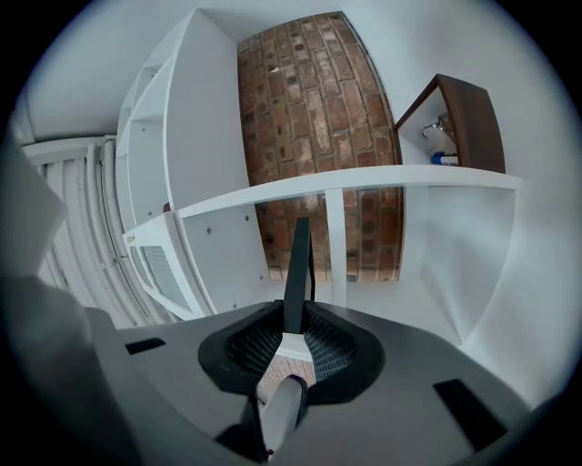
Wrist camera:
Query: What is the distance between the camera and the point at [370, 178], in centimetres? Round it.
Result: 10 centimetres
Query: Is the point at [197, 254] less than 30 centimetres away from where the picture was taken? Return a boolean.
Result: true
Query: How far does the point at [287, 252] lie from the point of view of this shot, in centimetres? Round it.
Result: 50 centimetres
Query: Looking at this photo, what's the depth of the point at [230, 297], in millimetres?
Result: 280 millimetres
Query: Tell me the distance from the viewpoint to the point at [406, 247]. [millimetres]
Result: 294 millimetres
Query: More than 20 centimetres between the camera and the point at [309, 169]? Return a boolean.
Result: true
